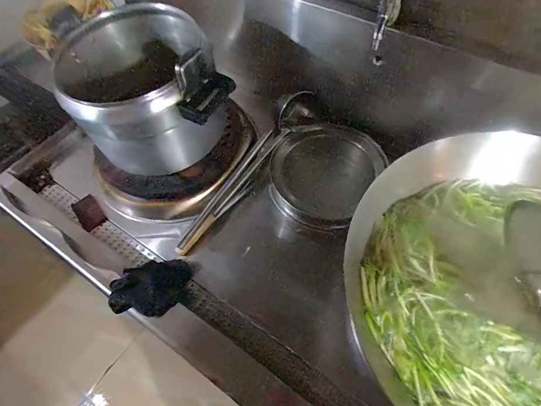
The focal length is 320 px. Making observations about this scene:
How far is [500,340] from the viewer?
50.4 centimetres

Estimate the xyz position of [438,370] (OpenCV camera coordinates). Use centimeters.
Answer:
(25.5, 25.5, 48.7)

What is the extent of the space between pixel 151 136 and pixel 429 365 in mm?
717

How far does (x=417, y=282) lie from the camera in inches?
22.16

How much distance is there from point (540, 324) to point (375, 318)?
10.10 inches

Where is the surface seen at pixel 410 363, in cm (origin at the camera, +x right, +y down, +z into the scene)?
(21.8, 25.0, 49.7)

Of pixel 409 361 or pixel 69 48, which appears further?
pixel 69 48

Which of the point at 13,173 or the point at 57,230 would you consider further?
the point at 13,173

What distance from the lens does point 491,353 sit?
49.8cm

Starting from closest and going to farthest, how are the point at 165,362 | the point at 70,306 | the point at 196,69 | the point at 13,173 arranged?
the point at 196,69 < the point at 13,173 < the point at 165,362 < the point at 70,306

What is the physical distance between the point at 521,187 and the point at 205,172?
71.0 cm

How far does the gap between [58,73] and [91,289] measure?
4.172 feet

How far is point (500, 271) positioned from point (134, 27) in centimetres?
97.6

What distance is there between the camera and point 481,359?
19.57 inches

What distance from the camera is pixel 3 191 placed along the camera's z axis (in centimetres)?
88.4

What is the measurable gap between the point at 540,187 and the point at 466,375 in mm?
422

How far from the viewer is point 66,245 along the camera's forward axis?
2.618ft

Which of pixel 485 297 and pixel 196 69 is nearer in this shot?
pixel 485 297

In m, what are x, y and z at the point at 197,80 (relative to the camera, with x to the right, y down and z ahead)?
(-0.149, -0.248, 0.659)

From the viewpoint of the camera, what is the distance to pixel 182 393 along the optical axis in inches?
54.87

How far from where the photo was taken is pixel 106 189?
924mm

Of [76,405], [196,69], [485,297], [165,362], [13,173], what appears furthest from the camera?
[165,362]

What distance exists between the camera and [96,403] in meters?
1.242
